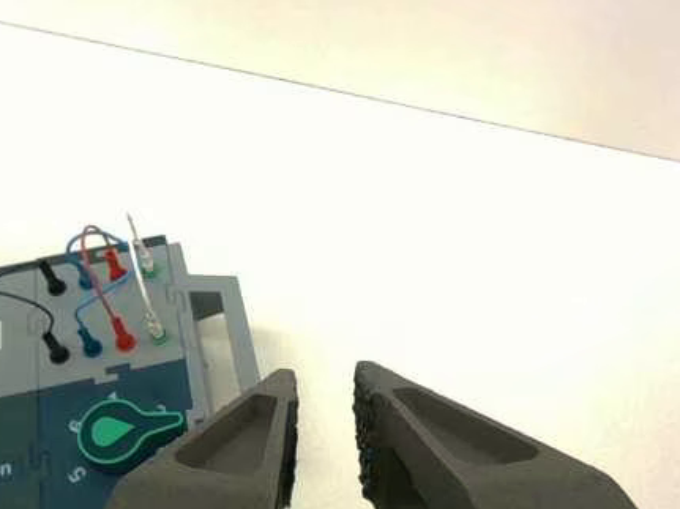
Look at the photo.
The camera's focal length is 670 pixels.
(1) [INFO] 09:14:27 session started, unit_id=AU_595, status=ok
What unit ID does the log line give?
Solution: AU_595
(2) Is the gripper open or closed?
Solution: The gripper is open, with a gap between its two fingers.
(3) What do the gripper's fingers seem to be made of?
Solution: Dark plastic or rubber
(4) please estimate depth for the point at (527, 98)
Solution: The camera sees the point at (527, 98) at a depth of 68.8 cm.
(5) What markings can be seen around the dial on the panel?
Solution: There are small, light-coloured characters printed around the dial.
